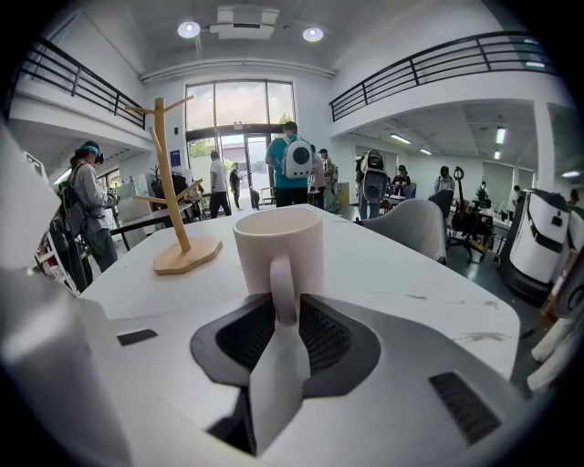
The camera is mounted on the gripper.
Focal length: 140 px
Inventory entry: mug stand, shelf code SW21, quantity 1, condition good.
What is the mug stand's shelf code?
The shelf code is SW21.
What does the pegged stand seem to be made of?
It seems to be made of wood.
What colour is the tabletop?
The tabletop is white.
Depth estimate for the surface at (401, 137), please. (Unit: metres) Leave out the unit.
3.09
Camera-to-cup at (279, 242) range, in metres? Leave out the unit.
0.10
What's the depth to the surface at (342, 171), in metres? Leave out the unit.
4.55
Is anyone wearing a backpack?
Yes, someone near the doorway is wearing a backpack.
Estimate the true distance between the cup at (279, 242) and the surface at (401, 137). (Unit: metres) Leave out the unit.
5.39
